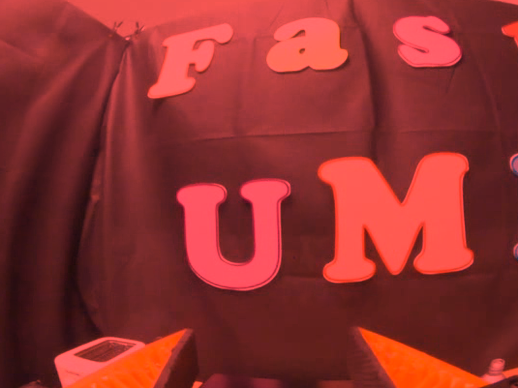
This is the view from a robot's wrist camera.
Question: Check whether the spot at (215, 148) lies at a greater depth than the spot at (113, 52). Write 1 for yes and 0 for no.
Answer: 0

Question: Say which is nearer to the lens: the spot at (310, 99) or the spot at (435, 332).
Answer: the spot at (435, 332)

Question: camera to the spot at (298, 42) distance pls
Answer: 850 mm

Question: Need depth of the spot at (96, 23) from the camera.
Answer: 947 mm

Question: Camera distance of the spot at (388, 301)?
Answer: 649 mm

